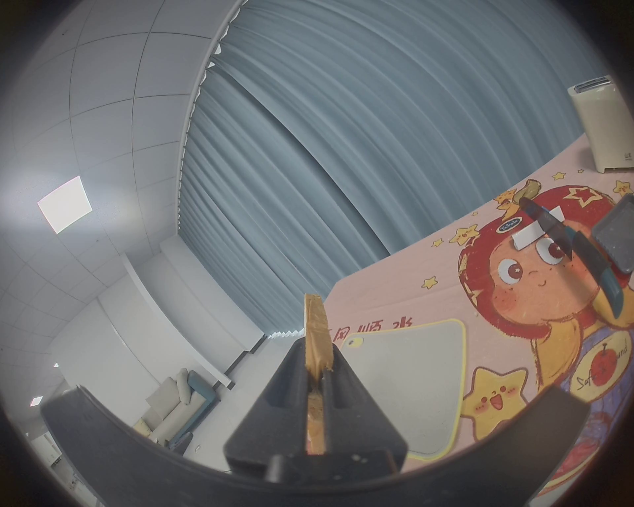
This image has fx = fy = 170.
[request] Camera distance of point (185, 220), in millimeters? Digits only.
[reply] 2468
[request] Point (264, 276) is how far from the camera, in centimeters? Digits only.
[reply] 204
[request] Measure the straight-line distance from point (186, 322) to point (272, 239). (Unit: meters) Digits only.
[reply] 2.70
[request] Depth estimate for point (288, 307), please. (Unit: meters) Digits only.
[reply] 2.14
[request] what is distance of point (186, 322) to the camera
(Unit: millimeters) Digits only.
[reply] 2623
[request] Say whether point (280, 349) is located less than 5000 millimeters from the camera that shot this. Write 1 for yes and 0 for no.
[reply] 1
